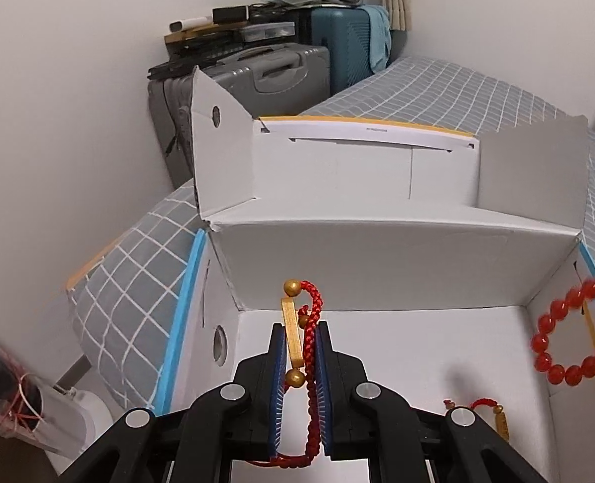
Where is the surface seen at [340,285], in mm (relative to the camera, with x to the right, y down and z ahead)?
(37, 37, 260)

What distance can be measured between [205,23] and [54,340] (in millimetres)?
961

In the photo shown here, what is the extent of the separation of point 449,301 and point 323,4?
90.3 centimetres

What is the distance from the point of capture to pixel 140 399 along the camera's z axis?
0.25 meters

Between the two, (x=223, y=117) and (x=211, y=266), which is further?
(x=223, y=117)

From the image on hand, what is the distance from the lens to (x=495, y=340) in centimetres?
25.9

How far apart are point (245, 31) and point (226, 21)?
0.189ft

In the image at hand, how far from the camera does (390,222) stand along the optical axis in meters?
0.21

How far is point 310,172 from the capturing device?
42.3cm

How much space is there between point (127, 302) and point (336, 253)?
23.8cm

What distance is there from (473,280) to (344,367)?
8.76 inches

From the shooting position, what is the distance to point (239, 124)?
1.097 feet

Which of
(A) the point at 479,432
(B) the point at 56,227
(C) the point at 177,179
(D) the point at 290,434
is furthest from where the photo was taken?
(C) the point at 177,179

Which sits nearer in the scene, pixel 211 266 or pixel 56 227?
pixel 211 266

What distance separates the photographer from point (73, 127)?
527 mm

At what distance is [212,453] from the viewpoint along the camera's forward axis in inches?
1.95

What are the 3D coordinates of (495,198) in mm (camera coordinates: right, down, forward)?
(280, -66, 369)

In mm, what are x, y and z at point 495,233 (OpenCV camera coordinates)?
(156, -9, 207)

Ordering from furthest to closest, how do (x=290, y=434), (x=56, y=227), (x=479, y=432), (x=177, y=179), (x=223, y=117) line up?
1. (x=177, y=179)
2. (x=56, y=227)
3. (x=223, y=117)
4. (x=290, y=434)
5. (x=479, y=432)

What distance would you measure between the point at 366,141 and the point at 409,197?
10.2cm

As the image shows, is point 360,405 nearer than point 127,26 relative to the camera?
Yes

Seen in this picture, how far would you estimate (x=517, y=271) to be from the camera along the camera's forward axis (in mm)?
237

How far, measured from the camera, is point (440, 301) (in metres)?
0.28
